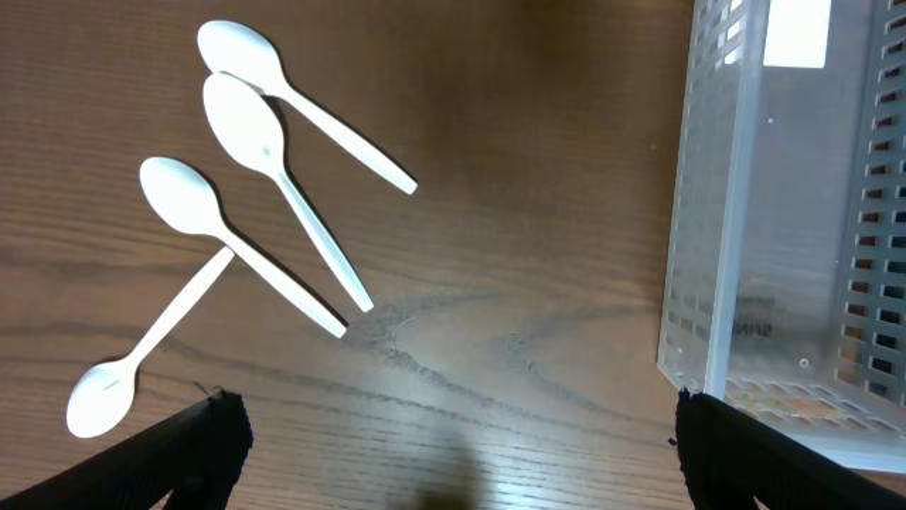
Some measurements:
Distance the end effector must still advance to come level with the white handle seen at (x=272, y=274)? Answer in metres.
0.18 metres
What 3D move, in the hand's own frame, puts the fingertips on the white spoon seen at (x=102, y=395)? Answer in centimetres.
23 centimetres left / 14 centimetres down / 16 centimetres forward
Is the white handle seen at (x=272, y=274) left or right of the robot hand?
left
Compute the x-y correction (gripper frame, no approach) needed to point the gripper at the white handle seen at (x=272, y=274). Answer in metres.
0.12 metres left / 0.07 metres down
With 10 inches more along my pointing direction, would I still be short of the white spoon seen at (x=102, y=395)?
no
